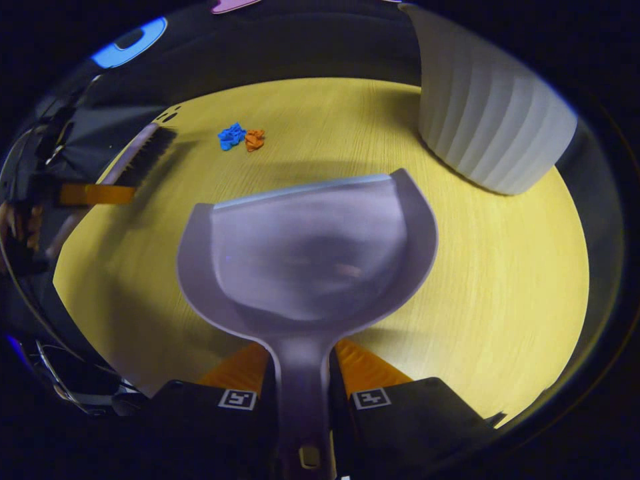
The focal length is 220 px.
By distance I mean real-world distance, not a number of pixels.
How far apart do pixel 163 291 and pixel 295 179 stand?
0.643ft

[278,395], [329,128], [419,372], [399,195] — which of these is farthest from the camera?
[329,128]

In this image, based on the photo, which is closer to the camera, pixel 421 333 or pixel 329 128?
pixel 421 333

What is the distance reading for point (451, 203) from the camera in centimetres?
18.0

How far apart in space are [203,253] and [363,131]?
0.24 metres

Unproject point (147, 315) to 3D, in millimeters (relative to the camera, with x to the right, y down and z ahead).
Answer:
(-192, 96, 166)

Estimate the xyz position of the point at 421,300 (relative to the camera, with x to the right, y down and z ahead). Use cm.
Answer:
(8.0, 5.2, 14.7)

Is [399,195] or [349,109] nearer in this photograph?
[399,195]

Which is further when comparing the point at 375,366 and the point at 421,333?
the point at 421,333

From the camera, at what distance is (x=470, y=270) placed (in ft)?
0.49

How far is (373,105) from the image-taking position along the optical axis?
0.27 metres

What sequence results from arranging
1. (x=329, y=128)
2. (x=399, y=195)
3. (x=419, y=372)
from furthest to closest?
(x=329, y=128) > (x=399, y=195) > (x=419, y=372)

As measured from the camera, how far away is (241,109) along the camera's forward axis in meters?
0.31

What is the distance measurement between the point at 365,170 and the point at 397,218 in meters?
0.07

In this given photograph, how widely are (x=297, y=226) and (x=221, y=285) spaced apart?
0.288 ft

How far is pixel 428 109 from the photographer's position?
170mm

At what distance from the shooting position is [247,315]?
5.90 inches

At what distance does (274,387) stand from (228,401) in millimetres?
27

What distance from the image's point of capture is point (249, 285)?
0.541 feet

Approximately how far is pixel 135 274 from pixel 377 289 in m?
0.28

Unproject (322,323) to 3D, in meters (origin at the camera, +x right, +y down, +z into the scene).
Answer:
(0.003, 0.069, 0.146)

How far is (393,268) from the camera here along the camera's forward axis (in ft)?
0.52

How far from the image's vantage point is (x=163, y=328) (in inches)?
6.26
